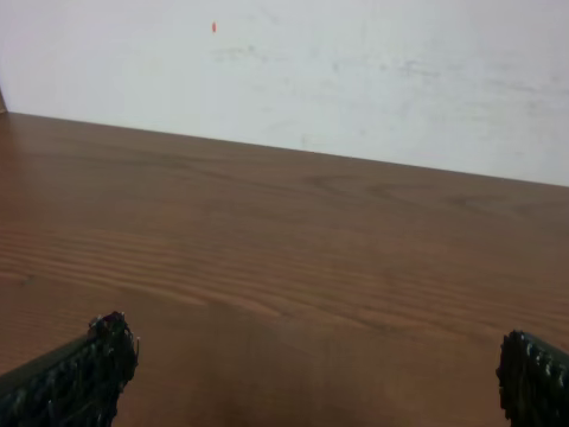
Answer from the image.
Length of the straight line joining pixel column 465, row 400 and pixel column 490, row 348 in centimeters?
6.0 cm
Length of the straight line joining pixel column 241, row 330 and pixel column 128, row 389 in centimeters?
8.5 cm
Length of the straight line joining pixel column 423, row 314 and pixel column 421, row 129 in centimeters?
33.8 cm
